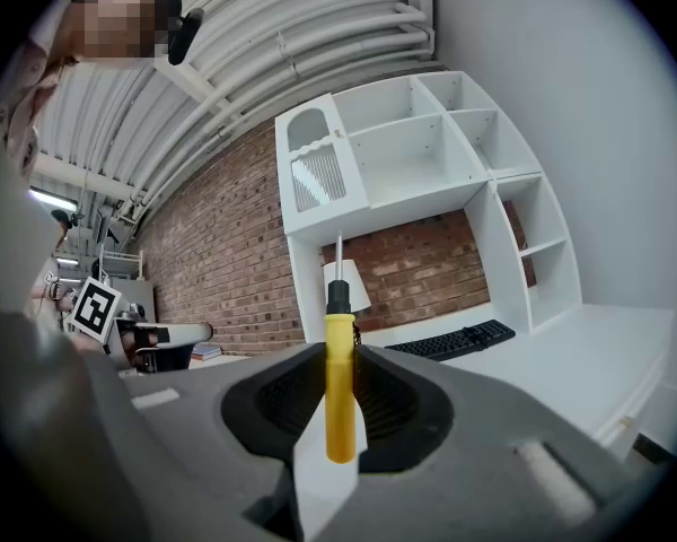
[request] The screwdriver at <339, 394> — depth? In centimeters, please. Format: JSON
[reply] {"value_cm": 10.0}
[request] Depth comparison between the spot at <238, 154> and the spot at <348, 176>: which is farther? Format: JSON
[reply] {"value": "spot at <238, 154>"}
[request] What's the distance from my viewpoint to the spot at <495, 315>? In centimeters, please. Format: JSON
[reply] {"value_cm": 51.4}
[request] Now find how far the screwdriver at <339, 394> is from the spot at <475, 308>. In centimeters, please. Format: JSON
[reply] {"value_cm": 74.4}
[request] Along the viewing direction, how far away is the spot at <355, 183>? In centimeters, please. Format: JSON
[reply] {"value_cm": 49.9}
[request] How far is the spot at <475, 308> from where the picture was taken? In centimeters, please. Format: JSON
[reply] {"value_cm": 57.9}
[request] Depth reading at the spot at <295, 356>? In centimeters, please. Format: JSON
[reply] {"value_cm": 8.8}
